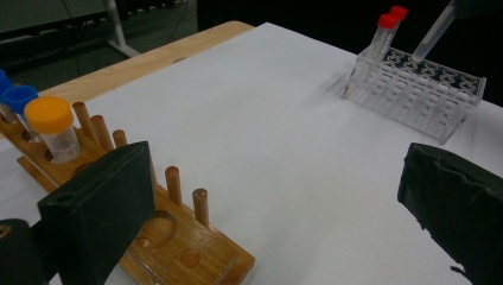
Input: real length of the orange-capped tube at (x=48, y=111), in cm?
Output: Approximately 4.1 cm
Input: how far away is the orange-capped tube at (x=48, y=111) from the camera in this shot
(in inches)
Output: Approximately 5.6 in
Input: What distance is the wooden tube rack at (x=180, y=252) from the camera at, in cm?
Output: Approximately 13.3 cm
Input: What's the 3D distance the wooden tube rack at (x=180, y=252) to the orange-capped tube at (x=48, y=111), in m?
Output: Approximately 0.107 m
